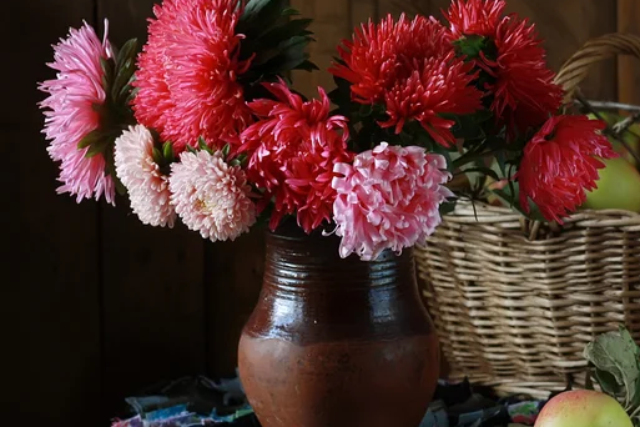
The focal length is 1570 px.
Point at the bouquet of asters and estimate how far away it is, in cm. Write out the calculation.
Pixel: (320, 144)
Edges: (40, 104), (599, 129)
Size in the image = √((599 - 40)² + (129 - 104)²) = 560 px
Actual size ≈ 38.5 cm
Distance = focal length · actual size / size in the image = 1570 · 38.5 / 560 = 107.9 cm
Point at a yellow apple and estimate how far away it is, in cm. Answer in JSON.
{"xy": [618, 187], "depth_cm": 131.5}
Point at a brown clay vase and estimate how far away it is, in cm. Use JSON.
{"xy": [336, 348], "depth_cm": 113.3}
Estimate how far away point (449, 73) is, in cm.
105.3
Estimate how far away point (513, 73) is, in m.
1.121
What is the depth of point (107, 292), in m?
1.560
